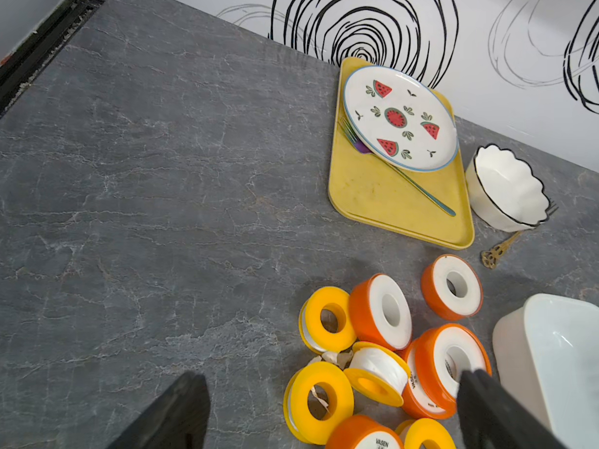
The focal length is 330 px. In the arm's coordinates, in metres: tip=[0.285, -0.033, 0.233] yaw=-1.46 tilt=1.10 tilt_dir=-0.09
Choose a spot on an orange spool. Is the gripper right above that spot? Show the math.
Orange spool: at (362, 440)
Going straight down, the gripper lands at: (232, 417)
Offset right in the picture ≈ 0.097 m
Offset up in the picture ≈ -0.016 m
Picture right, in the arm's axes = (cos(yaw), sin(yaw)) = (cos(-1.46), sin(-1.46)) = (0.111, -0.994)
Picture up, in the arm's axes = (-sin(yaw), cos(yaw)) = (0.994, 0.111)
Move = offset right * picture right + offset up * picture up = 0.097 * (0.111, -0.994) + (-0.016) * (0.994, 0.111) = (-0.005, -0.098) m
New position = tip + move = (0.285, -0.033) + (-0.005, -0.098) = (0.280, -0.131) m
Distance to move = sqrt((-0.005)^2 + (-0.098)^2) = 0.098 m
Lined up (within 0.02 m)? 0.098 >= 0.02, so no
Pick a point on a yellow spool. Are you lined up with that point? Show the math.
Yellow spool: at (330, 298)
Going straight down, the gripper lands at: (232, 417)
Offset right in the picture ≈ 0.078 m
Offset up in the picture ≈ 0.096 m
Picture right, in the arm's axes = (cos(yaw), sin(yaw)) = (cos(-1.46), sin(-1.46)) = (0.111, -0.994)
Picture up, in the arm's axes = (-sin(yaw), cos(yaw)) = (0.994, 0.111)
Move = offset right * picture right + offset up * picture up = 0.078 * (0.111, -0.994) + 0.096 * (0.994, 0.111) = (0.104, -0.067) m
New position = tip + move = (0.285, -0.033) + (0.104, -0.067) = (0.389, -0.100) m
Distance to move = sqrt(0.104^2 + (-0.067)^2) = 0.124 m
Lined up (within 0.02 m)? 0.124 >= 0.02, so no
